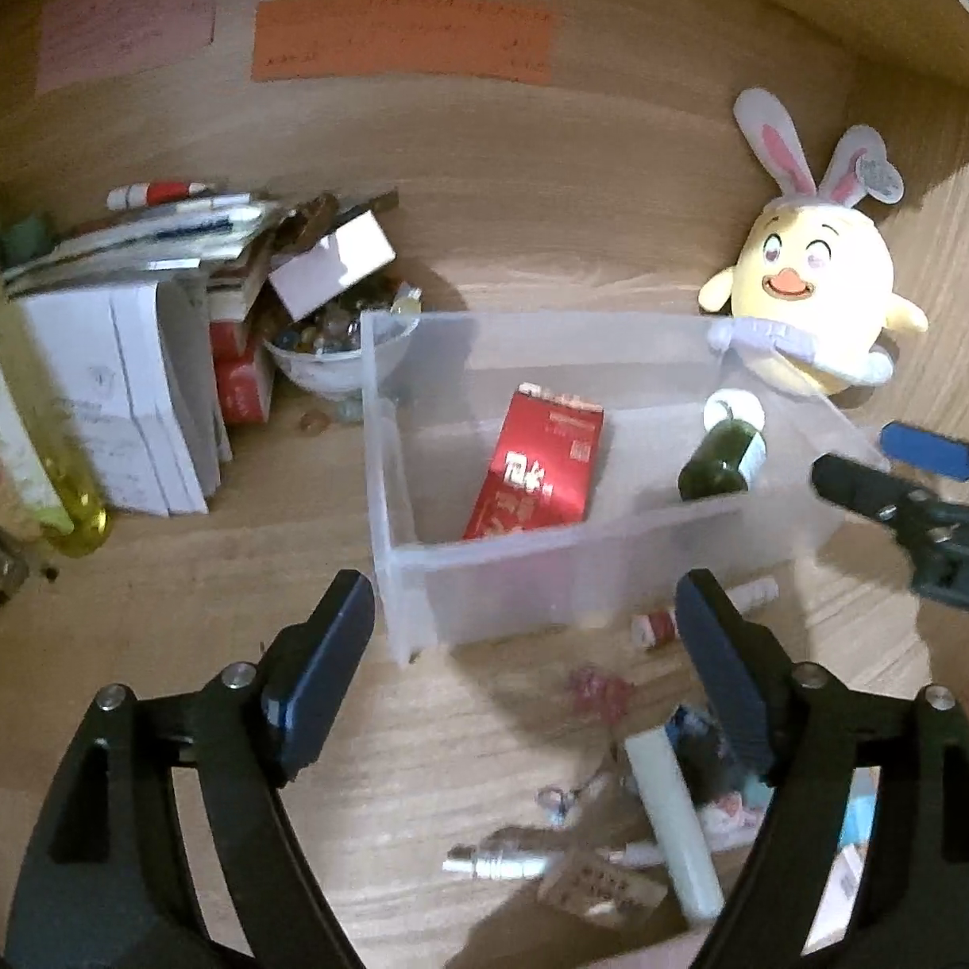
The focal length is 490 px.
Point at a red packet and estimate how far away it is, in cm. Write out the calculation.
Pixel: (536, 483)
Edge pixels: (492, 458), (588, 492)
Size in pixels = sqrt((588 - 492)^2 + (492 - 458)^2) = 102 px
Physical size ≈ 5.5 cm
Depth = focal length * physical size / size in pixels = 490 * 5.5 / 102 = 26.4 cm
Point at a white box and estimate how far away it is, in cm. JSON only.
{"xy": [430, 422], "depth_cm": 30.3}
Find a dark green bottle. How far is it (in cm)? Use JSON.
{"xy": [731, 454], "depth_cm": 24.1}
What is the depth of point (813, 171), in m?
0.375
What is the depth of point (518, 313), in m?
0.270
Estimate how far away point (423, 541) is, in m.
0.237
